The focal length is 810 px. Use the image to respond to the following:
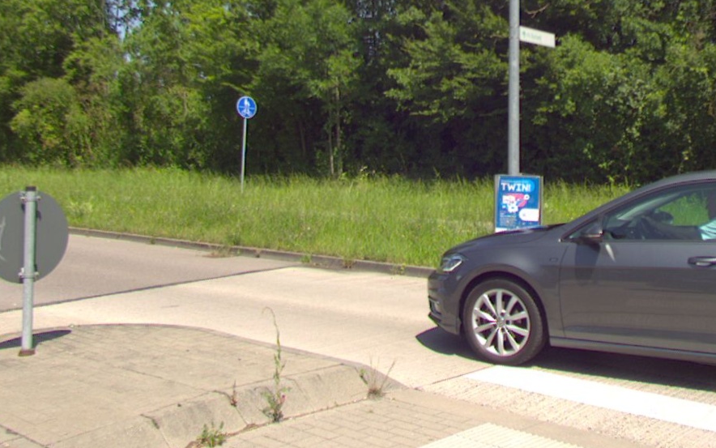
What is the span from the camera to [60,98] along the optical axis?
36094mm

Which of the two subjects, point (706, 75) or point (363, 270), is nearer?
point (363, 270)

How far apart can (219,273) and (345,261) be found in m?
1.81

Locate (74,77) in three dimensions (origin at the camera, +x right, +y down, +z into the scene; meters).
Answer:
(-14.33, -7.30, 41.74)

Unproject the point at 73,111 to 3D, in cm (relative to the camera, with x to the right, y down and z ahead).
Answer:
(-1277, -499, 3729)

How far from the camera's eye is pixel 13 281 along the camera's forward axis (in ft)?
35.1

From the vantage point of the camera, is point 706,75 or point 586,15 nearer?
point 706,75

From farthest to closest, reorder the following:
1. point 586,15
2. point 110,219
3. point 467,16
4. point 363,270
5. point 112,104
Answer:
1. point 112,104
2. point 467,16
3. point 586,15
4. point 110,219
5. point 363,270

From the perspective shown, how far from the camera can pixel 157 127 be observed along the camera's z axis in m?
37.2

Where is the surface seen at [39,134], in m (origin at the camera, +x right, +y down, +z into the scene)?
(-15.58, -4.39, 40.94)

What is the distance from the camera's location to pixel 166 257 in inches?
552

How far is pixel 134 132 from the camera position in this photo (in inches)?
1429

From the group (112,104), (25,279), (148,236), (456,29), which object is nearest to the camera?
(25,279)

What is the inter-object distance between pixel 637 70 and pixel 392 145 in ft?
32.0

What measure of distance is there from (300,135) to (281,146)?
0.79m

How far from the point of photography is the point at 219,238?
1448cm

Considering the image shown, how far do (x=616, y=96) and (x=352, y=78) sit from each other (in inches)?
412

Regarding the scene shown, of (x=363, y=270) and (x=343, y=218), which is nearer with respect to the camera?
(x=363, y=270)

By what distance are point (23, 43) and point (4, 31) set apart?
6.28ft

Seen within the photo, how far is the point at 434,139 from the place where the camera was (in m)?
25.0

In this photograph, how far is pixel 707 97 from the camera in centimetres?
1801

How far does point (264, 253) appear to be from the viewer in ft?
43.8

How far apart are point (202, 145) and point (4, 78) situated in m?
13.9
